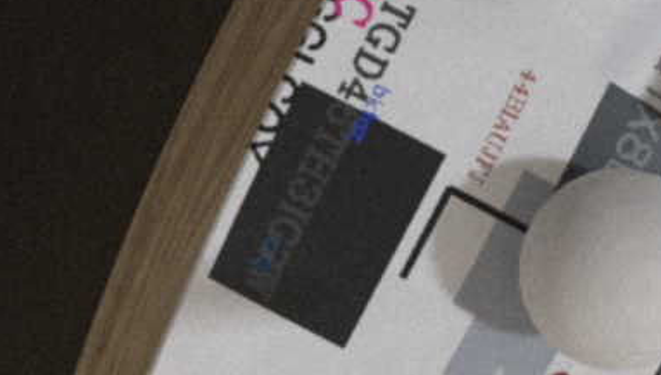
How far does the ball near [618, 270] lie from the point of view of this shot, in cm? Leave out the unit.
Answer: 14.7
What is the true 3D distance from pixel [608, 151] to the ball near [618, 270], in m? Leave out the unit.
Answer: 0.062
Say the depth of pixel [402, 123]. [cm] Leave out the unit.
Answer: 20.5
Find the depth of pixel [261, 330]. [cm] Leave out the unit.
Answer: 21.7
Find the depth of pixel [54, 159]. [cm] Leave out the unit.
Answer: 79.9
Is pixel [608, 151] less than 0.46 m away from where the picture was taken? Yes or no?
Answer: yes
